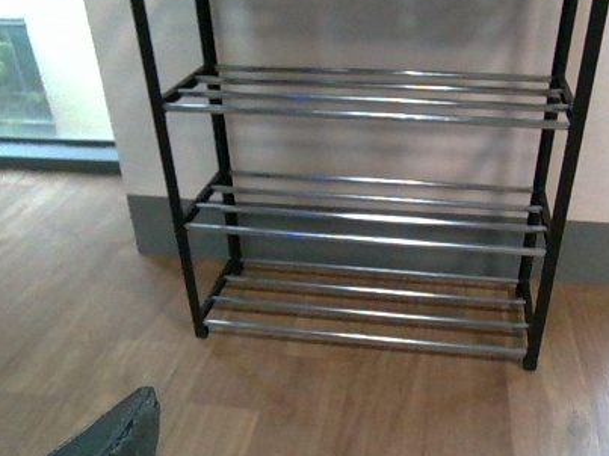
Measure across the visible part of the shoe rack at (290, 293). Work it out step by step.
Actual size ≈ 53.2 cm
Edge pixels: (157, 137), (582, 137)
Size in the image = 582 - 157 = 425 px
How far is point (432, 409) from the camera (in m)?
0.795
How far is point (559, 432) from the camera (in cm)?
75.7
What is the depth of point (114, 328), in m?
0.954
